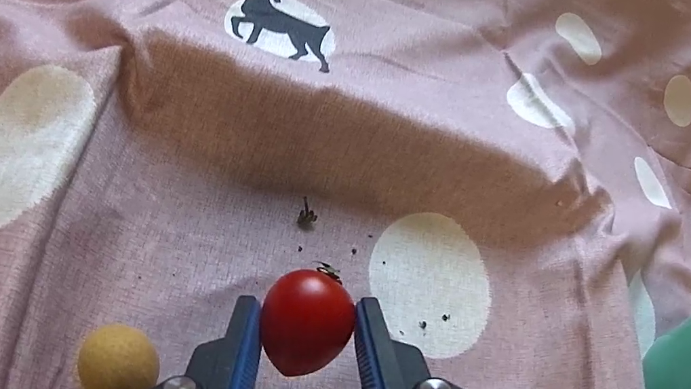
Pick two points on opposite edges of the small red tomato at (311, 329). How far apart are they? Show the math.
Real span ≈ 2.8 cm
Edge pixels: (277, 280), (332, 360)
Span in the image = √((332 − 277)² + (360 − 280)²) = 97 px
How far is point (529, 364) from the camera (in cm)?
17.2
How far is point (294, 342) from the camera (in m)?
0.109
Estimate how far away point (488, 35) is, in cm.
31.0
